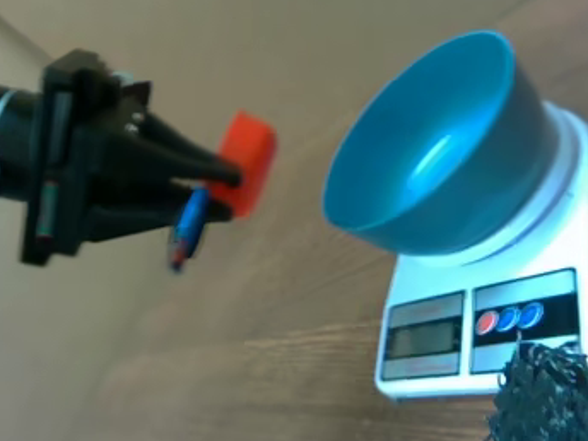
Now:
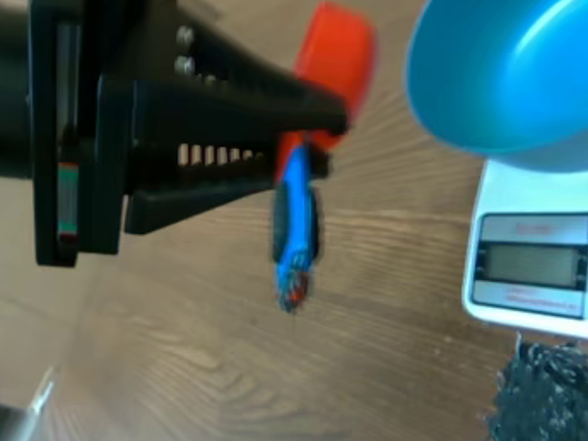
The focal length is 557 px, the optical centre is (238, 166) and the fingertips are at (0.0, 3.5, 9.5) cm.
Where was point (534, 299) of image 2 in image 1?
[425, 367]
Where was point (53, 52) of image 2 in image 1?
[51, 112]
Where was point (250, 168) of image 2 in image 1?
[171, 204]
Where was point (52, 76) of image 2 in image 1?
[48, 126]
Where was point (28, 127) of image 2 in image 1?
[28, 157]
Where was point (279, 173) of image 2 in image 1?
[191, 202]
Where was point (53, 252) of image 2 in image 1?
[33, 250]
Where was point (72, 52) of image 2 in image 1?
[62, 112]
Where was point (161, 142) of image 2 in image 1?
[111, 172]
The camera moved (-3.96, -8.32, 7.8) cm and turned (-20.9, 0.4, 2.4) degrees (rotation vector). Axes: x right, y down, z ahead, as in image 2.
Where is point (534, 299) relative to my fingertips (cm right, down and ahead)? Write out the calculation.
Same point in image 1: (425, 367)
Lens distortion: small
Without the rotation = (425, 367) rotated by (20.9, -0.4, -2.4) degrees = (414, 148)
Shift in y = 148 - 299 = -151 px
Pixels from centre = 148 - 166 = -18 px
Depth = (focal length * move down - pixels from centre * move ahead) / shift = (557 * (-8.32) - (-18) * 7.8) / (-151) = (-4634.24 - (-140.4)) / (-151) = -4493.84 / (-151) = 29.8 cm
Right of the camera ~ 16.0 cm
Down from the camera ~ 7.2 cm
Offset = (right, down, depth) - fingertips = (16.0, 7.2, 29.8) - (0.0, 3.5, 9.5) = (16.0, 3.7, 20.3) cm
Would the fingertips close on that exact spot? no
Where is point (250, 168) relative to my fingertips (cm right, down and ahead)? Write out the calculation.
Same point in image 1: (171, 204)
Lens distortion: small
Without the rotation = (171, 204) rotated by (20.9, -0.4, -2.4) degrees = (161, -1)
Shift in y = -1 - 168 = -169 px
Pixels from centre = -1 - 166 = -167 px
Depth = (focal length * move down - pixels from centre * move ahead) / shift = (557 * (-8.32) - (-167) * 7.8) / (-169) = (-4634.24 - (-1302.6)) / (-169) = -3331.64 / (-169) = 19.7 cm
Right of the camera = (x - centre x) * depth / focal length = (250 - 238) * 19.7 / 557 = 0.4 cm
Down from the camera = (y - centre y) * depth / focal length = (168 - 166) * 19.7 / 557 = 0.1 cm
Offset = (right, down, depth) - fingertips = (0.4, 0.1, 19.7) - (0.0, 3.5, 9.5) = (0.4, -3.4, 10.2) cm
Would the fingertips close on that exact spot? no
